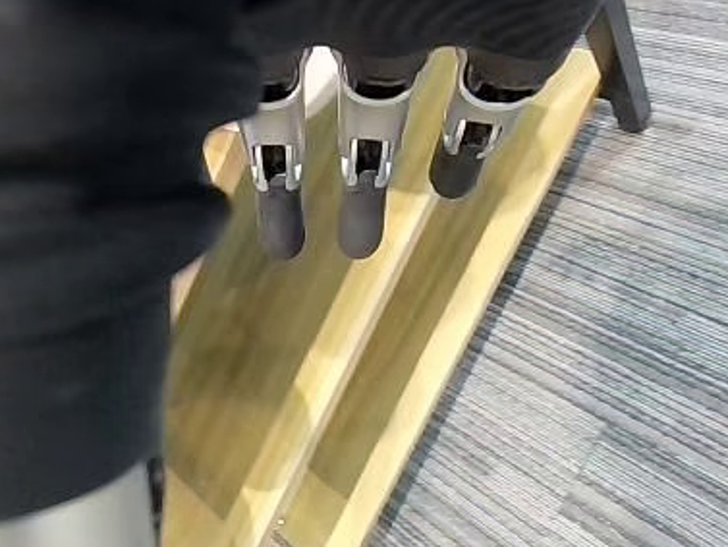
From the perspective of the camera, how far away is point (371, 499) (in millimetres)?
549

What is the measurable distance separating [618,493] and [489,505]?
118mm

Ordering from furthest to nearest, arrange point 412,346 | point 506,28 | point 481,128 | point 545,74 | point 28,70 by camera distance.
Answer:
point 412,346 > point 481,128 > point 545,74 > point 506,28 > point 28,70

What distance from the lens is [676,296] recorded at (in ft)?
1.743

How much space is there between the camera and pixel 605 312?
1.831 feet

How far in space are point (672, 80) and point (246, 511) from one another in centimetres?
52.9

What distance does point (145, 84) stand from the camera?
4.3 centimetres

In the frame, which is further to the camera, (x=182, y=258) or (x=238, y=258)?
(x=238, y=258)

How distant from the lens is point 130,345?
2.03 inches

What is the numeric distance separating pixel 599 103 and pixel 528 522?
16.11 inches

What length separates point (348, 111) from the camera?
5.07 inches

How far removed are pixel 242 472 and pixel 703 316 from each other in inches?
15.97

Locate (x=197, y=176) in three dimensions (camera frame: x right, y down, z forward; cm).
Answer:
(-1.5, -0.9, 5.3)

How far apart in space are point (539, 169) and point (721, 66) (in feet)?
0.634

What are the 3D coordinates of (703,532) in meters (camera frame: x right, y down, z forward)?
(0.276, 0.211, 0.497)

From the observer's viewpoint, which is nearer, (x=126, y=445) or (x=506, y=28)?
(x=126, y=445)

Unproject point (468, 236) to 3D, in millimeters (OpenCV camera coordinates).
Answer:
(94, -34, 539)

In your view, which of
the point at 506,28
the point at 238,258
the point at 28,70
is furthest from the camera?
the point at 238,258

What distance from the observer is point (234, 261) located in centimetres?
44.1

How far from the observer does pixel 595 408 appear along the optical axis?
1.802 ft

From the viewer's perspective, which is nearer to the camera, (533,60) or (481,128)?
(533,60)

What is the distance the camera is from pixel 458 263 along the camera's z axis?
0.541 m

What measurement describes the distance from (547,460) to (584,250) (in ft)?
0.665
